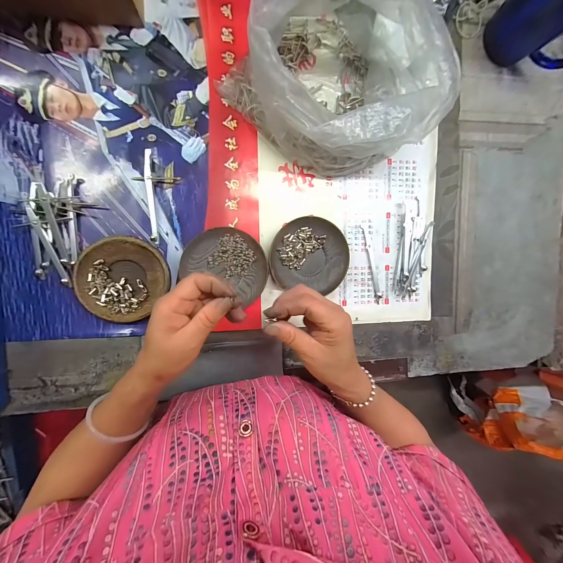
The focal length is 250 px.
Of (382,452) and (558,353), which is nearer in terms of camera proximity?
(382,452)

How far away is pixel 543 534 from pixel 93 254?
2.298m

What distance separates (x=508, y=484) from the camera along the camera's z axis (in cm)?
133.4

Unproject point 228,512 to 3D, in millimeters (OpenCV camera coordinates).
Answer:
(-43, 187, 200)

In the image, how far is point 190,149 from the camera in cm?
33.7

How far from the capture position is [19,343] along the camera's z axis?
1.068ft

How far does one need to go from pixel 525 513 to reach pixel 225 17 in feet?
7.504

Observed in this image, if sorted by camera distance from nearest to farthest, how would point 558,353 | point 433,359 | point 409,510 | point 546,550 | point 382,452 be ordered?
point 409,510 → point 382,452 → point 433,359 → point 558,353 → point 546,550

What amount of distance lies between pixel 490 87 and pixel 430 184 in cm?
18.5

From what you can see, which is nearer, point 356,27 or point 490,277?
point 356,27

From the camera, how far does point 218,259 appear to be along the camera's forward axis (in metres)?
0.349

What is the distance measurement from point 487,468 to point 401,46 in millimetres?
1958

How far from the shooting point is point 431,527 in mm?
190

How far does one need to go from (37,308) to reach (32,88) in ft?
0.899

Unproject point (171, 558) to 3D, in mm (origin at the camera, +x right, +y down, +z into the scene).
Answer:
(-75, 189, 169)

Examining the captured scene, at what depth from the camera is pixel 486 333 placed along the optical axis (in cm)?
42.2

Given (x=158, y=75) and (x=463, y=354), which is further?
(x=463, y=354)

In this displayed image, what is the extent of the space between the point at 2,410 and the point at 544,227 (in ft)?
2.843

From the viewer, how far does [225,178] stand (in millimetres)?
348

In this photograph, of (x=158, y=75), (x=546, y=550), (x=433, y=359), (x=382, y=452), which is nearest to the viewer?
(x=382, y=452)

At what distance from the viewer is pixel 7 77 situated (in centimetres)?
29.8

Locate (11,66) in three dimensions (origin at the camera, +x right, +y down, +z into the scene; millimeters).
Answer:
(-322, -257, 297)

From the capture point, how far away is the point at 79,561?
0.546 ft
